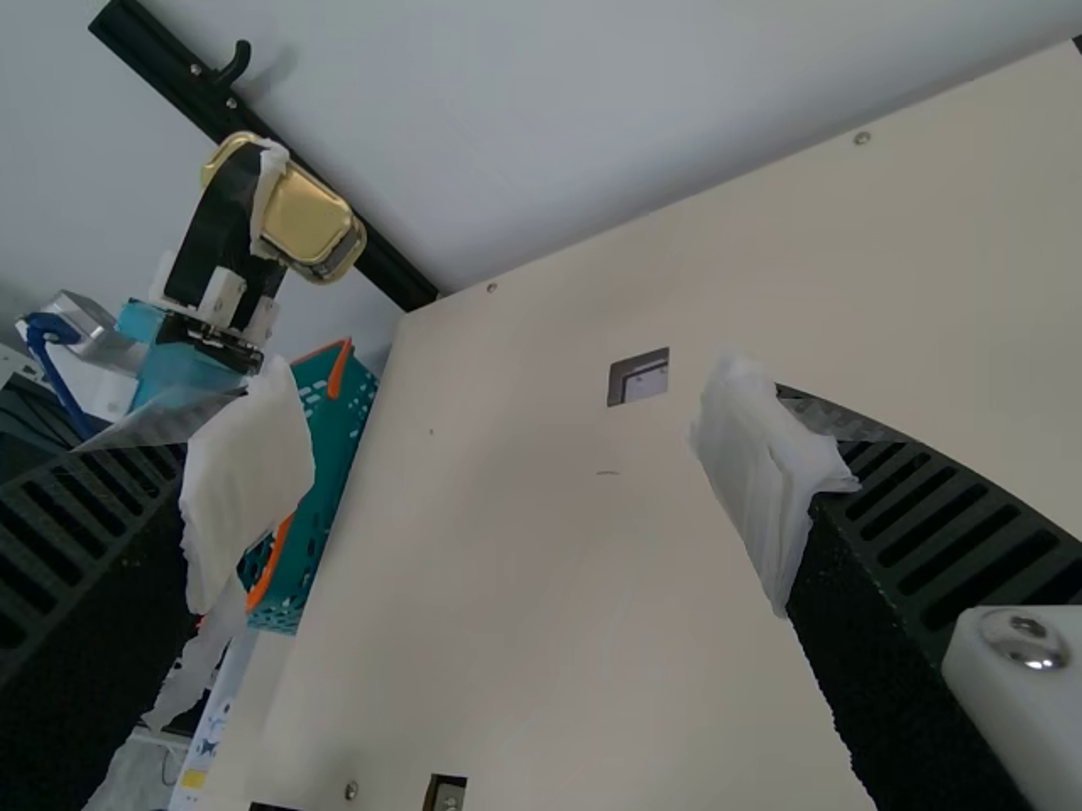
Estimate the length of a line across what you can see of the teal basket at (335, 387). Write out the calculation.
Real size: about 36.9 cm
Opposite edges: (266, 628), (344, 340)
Size in the image = sqrt((344 - 266)^2 + (628 - 340)^2) = 298 px
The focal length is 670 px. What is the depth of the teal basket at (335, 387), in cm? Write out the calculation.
Depth = focal length * real size / size in the image = 670 * 36.9 / 298 = 83.0 cm
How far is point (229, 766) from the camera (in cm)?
67.2
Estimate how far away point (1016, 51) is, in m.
0.579
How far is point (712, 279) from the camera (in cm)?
61.7
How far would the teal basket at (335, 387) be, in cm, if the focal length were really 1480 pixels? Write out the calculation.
Depth = focal length * real size / size in the image = 1480 * 36.9 / 298 = 183.3 cm
